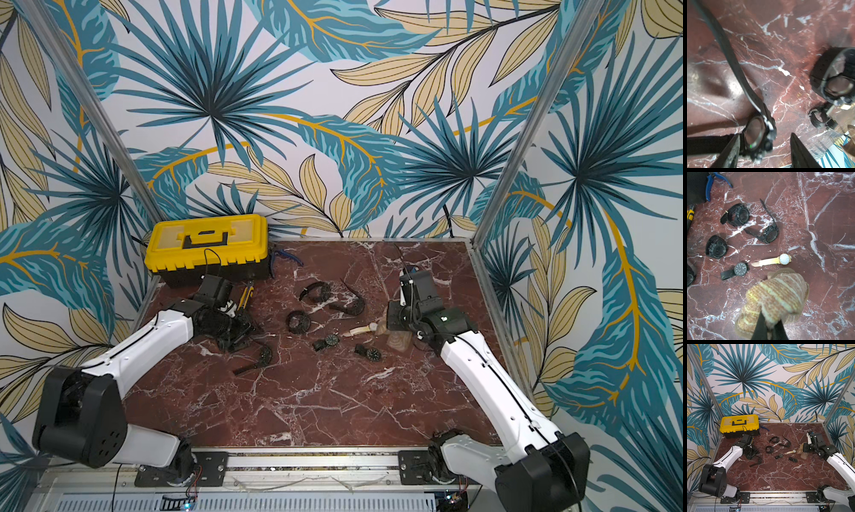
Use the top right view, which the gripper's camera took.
Operator: whats the distance to the black watch at x=756, y=135 from the gripper fingers
Roughly is fine. Reply in plain English.
Robot: 0.02 metres away.
